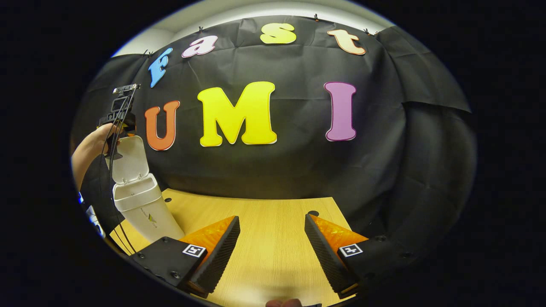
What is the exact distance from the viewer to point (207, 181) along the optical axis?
2.187ft

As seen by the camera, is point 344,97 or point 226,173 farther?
point 226,173

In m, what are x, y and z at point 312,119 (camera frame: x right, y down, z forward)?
(0.163, -0.181, 0.536)

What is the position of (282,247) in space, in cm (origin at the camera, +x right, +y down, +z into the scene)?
(3.0, 37.8, 40.4)

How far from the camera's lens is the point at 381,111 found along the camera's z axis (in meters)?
0.500

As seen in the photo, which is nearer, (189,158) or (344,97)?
(344,97)

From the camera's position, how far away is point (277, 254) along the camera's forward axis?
0.366 meters

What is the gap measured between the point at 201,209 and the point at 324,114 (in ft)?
2.639

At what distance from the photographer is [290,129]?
554 mm

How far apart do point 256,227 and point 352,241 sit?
53.4 centimetres

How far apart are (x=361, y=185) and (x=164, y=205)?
934mm

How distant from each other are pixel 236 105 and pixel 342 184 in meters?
0.688

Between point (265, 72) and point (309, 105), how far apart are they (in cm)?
26.3

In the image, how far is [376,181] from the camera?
627 millimetres

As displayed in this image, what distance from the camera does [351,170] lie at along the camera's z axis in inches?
24.30

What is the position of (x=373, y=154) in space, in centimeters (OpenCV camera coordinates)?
(52.2, -1.8, 57.7)

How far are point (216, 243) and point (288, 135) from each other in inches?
20.66

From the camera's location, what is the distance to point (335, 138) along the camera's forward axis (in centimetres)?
55.9

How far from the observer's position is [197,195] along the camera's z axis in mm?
733

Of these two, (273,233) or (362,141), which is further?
(362,141)

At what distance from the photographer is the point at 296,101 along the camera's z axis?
518 millimetres
